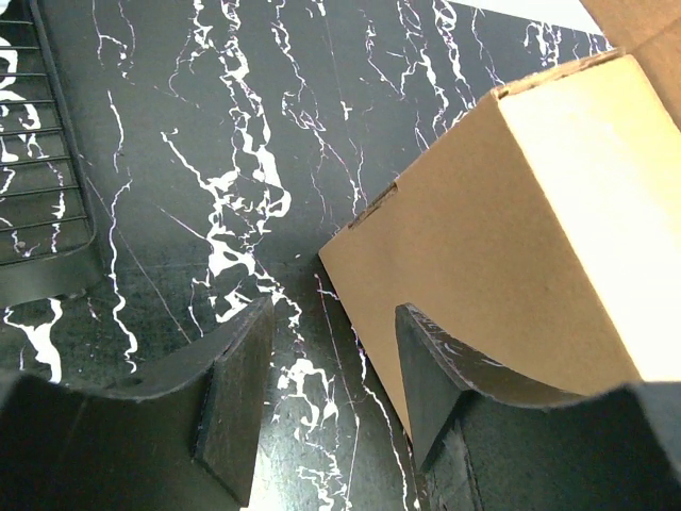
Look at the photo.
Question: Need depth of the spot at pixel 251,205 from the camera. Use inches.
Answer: about 11 in

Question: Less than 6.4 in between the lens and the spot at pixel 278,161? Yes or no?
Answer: no

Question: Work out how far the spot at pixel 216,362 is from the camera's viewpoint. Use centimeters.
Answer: about 9 cm

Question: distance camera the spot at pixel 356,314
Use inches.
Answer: about 10 in

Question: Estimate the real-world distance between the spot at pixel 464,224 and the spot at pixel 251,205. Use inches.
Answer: about 6 in

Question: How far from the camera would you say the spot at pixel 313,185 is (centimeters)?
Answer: about 29 cm

